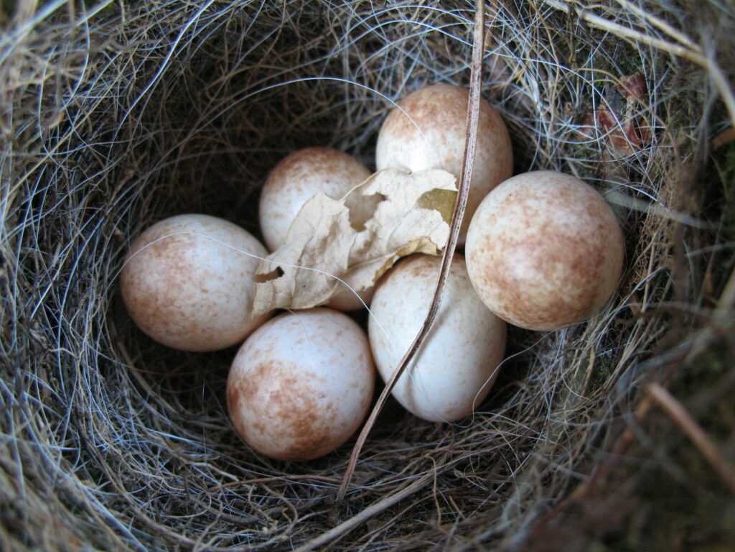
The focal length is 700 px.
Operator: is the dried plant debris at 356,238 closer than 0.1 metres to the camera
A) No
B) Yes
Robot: B
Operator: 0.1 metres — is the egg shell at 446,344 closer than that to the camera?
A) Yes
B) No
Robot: A
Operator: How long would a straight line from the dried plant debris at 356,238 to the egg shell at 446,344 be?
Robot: 0.015 metres.
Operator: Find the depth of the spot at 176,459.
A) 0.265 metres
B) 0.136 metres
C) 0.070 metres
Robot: C
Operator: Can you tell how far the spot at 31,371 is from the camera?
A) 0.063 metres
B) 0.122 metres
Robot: A
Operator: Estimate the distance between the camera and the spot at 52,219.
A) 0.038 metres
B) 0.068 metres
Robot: B
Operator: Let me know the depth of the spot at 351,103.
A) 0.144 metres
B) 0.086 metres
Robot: B
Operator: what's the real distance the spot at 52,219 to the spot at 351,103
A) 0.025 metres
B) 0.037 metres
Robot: B
